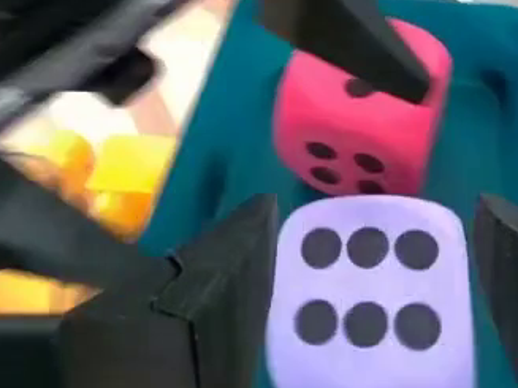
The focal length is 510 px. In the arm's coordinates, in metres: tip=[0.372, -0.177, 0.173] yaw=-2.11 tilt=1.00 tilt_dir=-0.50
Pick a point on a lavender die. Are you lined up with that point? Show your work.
Lavender die: pixel (366, 290)
Where the gripper would land if lowered straight down: (373, 339)
Gap right in the image ≈ -0.002 m
Gap up in the image ≈ 0.019 m
Image right, in the arm's axes = (cos(yaw), sin(yaw)) = (cos(-2.11), sin(-2.11)) = (-0.513, -0.858)
Image up, in the arm's axes = (-sin(yaw), cos(yaw)) = (0.858, -0.513)
Move = gap right × image right + gap up × image up = -0.002 × (-0.513, -0.858) + 0.019 × (0.858, -0.513) = (0.017, -0.008) m
Target = tip + move = (0.372, -0.177) + (0.017, -0.008) = (0.389, -0.185) m
Length of the move = √(0.017² + (-0.008)²) = 0.019 m
Lined up (within 0.02 m)? 0.019 < 0.02, so yes
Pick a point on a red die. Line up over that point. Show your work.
Red die: pixel (352, 124)
Where the gripper would land if lowered straight down: (373, 339)
Gap right in the image ≈ -0.005 m
Gap up in the image ≈ 0.100 m
Image right, in the arm's axes = (cos(yaw), sin(yaw)) = (cos(-2.11), sin(-2.11)) = (-0.513, -0.858)
Image up, in the arm's axes = (-sin(yaw), cos(yaw)) = (0.858, -0.513)
Move = gap right × image right + gap up × image up = -0.005 × (-0.513, -0.858) + 0.100 × (0.858, -0.513) = (0.088, -0.047) m
Target = tip + move = (0.372, -0.177) + (0.088, -0.047) = (0.460, -0.224) m
Length of the move = √(0.088² + (-0.047)²) = 0.100 m
Lined up before moving (within 0.02 m)? 0.100 ≥ 0.02, so no
